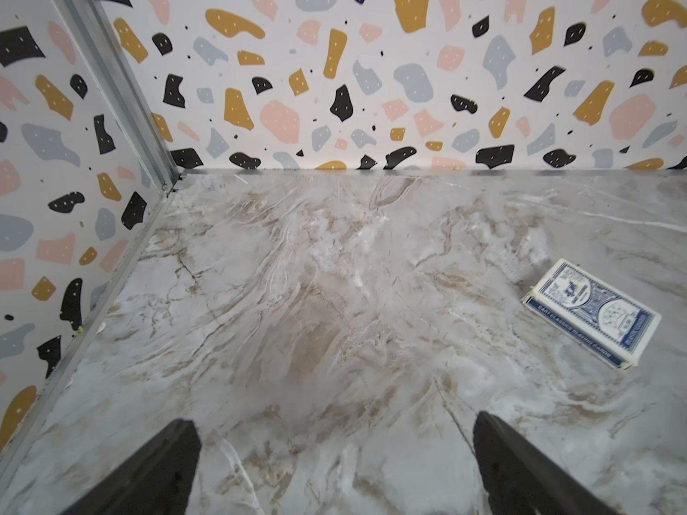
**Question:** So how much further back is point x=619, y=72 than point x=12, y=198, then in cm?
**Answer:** Around 11.1cm, I think.

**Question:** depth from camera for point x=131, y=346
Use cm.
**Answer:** Looks like 26.6cm.

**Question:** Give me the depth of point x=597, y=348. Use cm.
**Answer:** 25.6cm from the camera.

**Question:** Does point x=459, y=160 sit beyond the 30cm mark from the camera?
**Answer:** yep

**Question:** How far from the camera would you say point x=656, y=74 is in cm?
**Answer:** 38.7cm from the camera.

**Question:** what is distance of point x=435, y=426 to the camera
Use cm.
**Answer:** It's about 22.5cm away.

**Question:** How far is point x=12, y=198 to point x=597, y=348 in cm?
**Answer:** Just about 55.7cm.

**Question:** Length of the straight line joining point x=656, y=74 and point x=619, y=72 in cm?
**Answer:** Somewhere around 4.7cm.

